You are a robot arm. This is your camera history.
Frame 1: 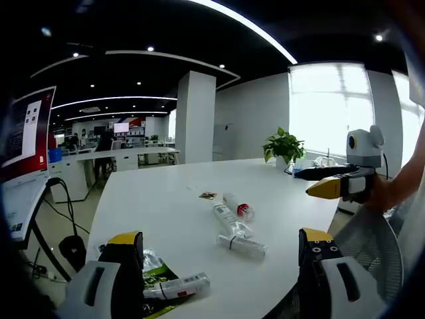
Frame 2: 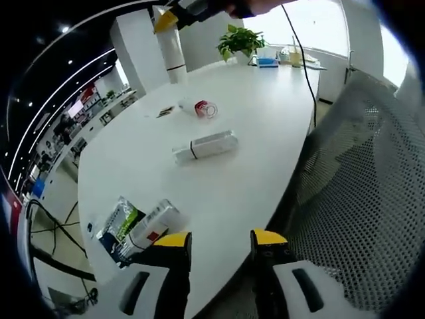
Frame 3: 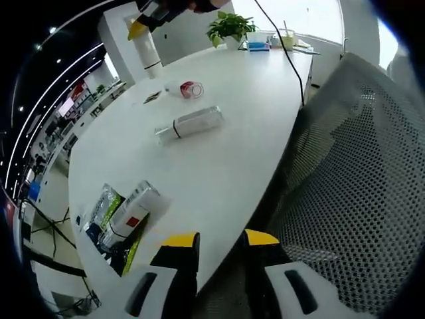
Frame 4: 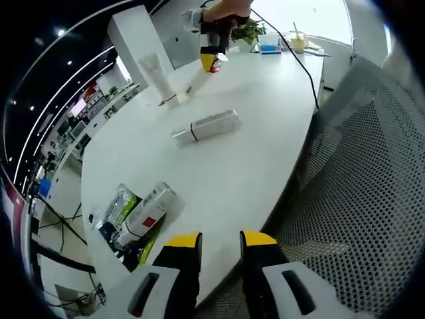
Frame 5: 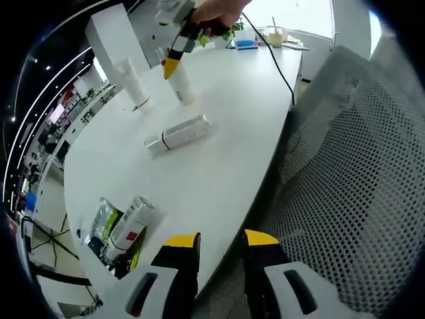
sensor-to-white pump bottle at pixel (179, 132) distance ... 223 mm
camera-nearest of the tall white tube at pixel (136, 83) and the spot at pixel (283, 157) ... the spot at pixel (283, 157)
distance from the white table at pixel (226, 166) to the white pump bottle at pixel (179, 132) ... 98 mm
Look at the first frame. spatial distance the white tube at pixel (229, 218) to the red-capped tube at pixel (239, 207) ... 64 mm
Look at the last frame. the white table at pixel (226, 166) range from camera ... 197 mm
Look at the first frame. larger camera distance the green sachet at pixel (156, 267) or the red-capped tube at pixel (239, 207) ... the red-capped tube
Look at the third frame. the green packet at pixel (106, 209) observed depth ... 181 mm
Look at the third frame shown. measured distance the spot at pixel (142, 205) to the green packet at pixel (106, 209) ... 112 mm
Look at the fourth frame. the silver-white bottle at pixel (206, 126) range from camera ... 231 mm
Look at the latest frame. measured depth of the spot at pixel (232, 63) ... 467 mm
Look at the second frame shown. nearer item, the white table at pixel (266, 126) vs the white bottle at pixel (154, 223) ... the white bottle
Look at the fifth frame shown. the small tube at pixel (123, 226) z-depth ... 142 mm
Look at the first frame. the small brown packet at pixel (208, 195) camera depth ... 607 mm
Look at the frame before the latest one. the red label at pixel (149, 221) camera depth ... 157 mm
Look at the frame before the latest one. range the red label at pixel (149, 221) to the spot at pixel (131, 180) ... 131 mm
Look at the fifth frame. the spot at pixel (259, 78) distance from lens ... 337 mm
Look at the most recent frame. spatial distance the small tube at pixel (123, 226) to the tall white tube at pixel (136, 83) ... 354 mm
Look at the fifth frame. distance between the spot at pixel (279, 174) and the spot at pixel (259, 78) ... 309 mm
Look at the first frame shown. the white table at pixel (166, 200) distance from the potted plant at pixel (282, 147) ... 1025 mm
